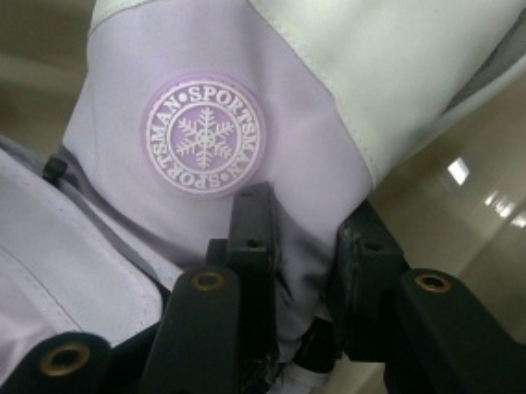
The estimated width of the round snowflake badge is 1.0 inches.
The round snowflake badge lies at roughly 3.2 inches from the camera.
